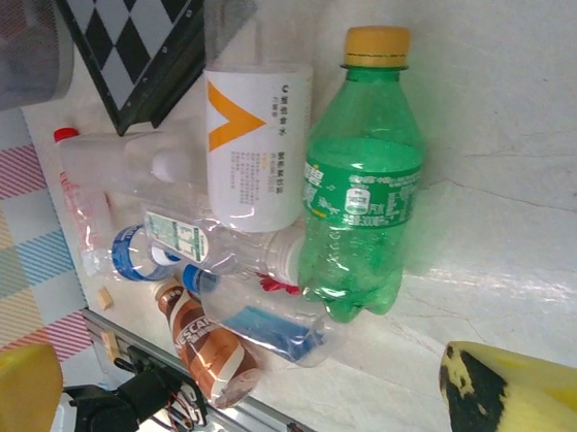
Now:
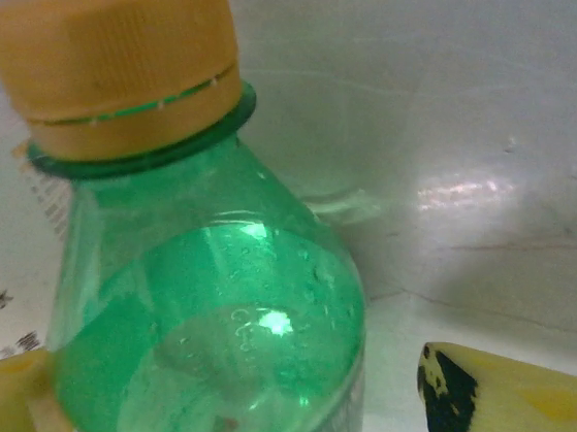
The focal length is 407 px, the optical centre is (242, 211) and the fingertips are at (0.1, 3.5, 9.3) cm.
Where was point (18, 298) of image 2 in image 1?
[287, 134]
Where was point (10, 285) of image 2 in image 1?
[287, 128]
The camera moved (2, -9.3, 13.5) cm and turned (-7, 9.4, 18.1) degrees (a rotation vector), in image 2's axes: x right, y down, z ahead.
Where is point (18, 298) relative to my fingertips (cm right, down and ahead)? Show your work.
Match in image 1: (287, 134)
Lens distortion: small
Corrected for the turn = (287, 134) rotated by (7, -9.4, -18.1) degrees = (186, 82)
Parallax in y = 82 - 298 = -216 px
Pixels from centre = 82 - 211 = -129 px
Depth = (focal length · move down - pixels from centre · move ahead) / parallax = (407 · (-9.3) - (-129) · 13.5) / (-216) = (-3785.1 - (-1741.5)) / (-216) = -2043.6 / (-216) = 9.5 cm
Right of the camera = (x - centre x) · depth / focal length = (18 - 242) · 9.5 / 407 = -5.2 cm
Down from the camera = (y - centre y) · depth / focal length = (298 - 211) · 9.5 / 407 = 2.0 cm
From the fingertips = (right, down, depth) - fingertips = (-5.2, 2.0, 9.5) - (0.1, 3.5, 9.3) = (-5.3, -1.5, 0.2) cm
Between the fingers? no
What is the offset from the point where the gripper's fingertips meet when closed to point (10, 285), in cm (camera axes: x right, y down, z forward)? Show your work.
Match in image 1: (287, 128)
Lens distortion: small
Corrected for the turn = (287, 128) rotated by (7, -9.4, -18.1) degrees = (184, 76)
Parallax in y = 76 - 285 = -209 px
Pixels from centre = 76 - 211 = -135 px
Depth = (focal length · move down - pixels from centre · move ahead) / parallax = (407 · (-9.3) - (-135) · 13.5) / (-209) = (-3785.1 - (-1822.5)) / (-209) = -1962.6 / (-209) = 9.4 cm
Right of the camera = (x - centre x) · depth / focal length = (10 - 242) · 9.4 / 407 = -5.4 cm
Down from the camera = (y - centre y) · depth / focal length = (285 - 211) · 9.4 / 407 = 1.7 cm
From the fingertips = (right, down, depth) - fingertips = (-5.4, 1.7, 9.4) - (0.1, 3.5, 9.3) = (-5.5, -1.8, 0.1) cm
Between the fingers? no
